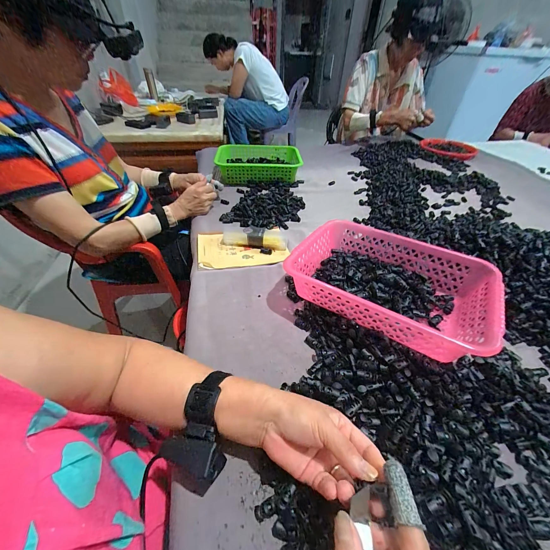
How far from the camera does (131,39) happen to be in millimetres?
488

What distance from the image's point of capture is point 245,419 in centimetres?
27.1

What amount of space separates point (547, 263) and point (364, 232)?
0.33 m

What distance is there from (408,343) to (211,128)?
1698mm

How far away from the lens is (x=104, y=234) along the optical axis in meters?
0.58

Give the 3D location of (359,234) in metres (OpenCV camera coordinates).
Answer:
(0.179, -0.085, 0.536)

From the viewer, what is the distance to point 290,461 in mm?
256

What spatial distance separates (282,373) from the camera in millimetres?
380

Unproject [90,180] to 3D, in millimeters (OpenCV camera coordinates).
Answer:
(-427, -219, 587)

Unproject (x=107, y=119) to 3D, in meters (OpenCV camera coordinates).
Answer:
(-1.187, -1.104, 1.793)

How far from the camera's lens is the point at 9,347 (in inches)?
7.92

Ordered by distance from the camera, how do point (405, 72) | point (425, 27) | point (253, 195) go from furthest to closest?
point (405, 72) → point (425, 27) → point (253, 195)

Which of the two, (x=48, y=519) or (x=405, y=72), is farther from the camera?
(x=405, y=72)

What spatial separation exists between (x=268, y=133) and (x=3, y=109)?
2.38 meters

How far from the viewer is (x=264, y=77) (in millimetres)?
1986

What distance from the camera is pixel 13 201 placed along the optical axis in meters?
0.50

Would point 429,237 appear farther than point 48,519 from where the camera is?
Yes

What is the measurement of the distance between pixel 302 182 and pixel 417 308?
648mm

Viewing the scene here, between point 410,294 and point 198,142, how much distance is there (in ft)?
5.23

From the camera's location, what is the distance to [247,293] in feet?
1.64

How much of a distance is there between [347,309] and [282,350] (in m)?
0.12

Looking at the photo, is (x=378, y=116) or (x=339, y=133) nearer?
(x=378, y=116)

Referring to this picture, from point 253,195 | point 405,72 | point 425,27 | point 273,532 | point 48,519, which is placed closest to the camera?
point 48,519
